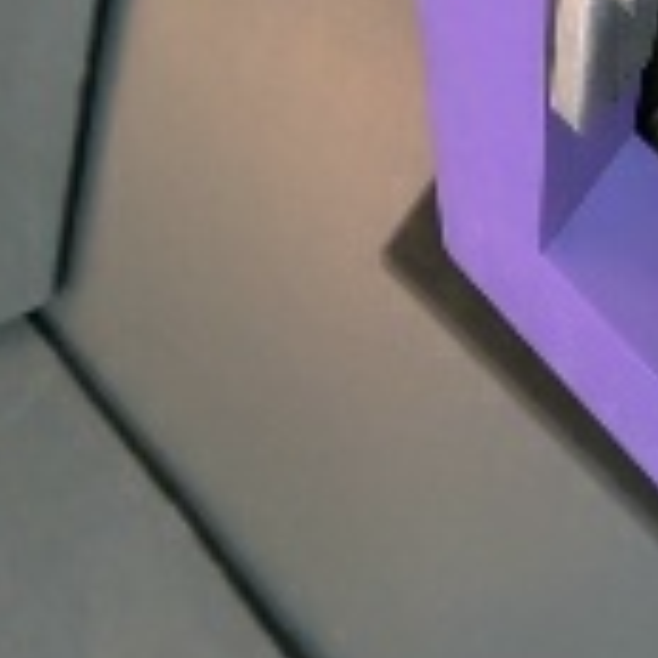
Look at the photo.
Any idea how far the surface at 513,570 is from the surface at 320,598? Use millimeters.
83 millimeters

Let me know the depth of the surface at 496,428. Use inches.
10.3 inches

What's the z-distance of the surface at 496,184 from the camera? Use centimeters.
17.1 centimeters

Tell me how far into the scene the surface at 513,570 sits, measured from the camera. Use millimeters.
269 millimeters

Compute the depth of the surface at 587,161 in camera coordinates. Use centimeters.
16.7 centimeters

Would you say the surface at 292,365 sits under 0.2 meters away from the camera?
No

